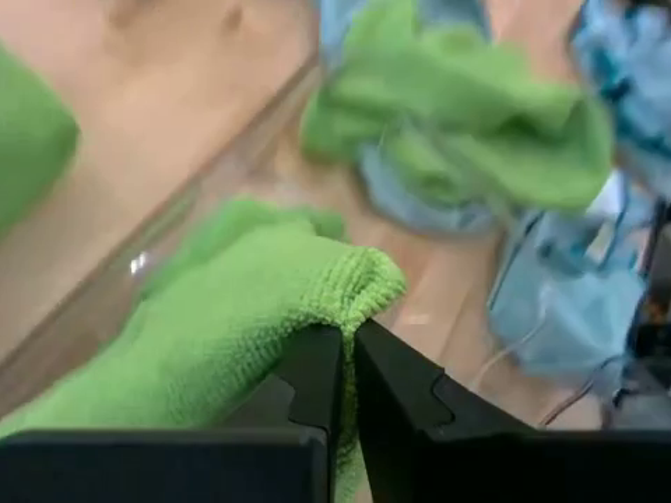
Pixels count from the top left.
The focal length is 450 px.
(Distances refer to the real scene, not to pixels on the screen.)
The straight-line distance between point column 4, row 193 and point column 175, row 186 is 86 mm.
The straight-line distance between point column 441, row 130 and point column 555, row 144 is 94 mm.
The straight-line distance between point column 192, row 203 and point column 248, row 119 is 69 mm.
The camera is separated from point column 555, row 144 by 343 mm.
Looking through the camera, point column 441, row 130 is about 314 mm away.
Comparing point column 175, row 186 with point column 438, row 23, the nearer to the camera is point column 175, row 186.
